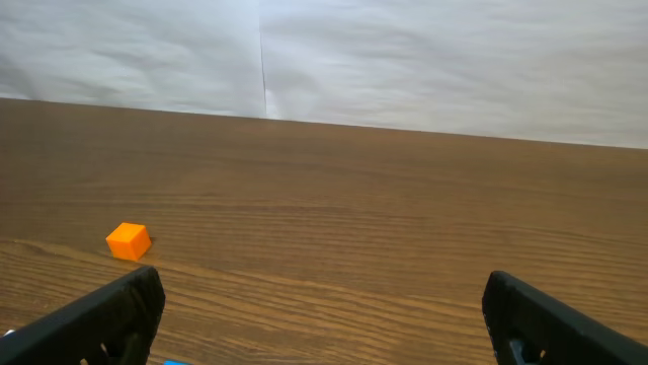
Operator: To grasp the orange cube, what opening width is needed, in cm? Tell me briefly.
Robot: About 4.4 cm, judging by the image.
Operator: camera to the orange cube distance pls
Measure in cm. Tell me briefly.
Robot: 32.9 cm from the camera.
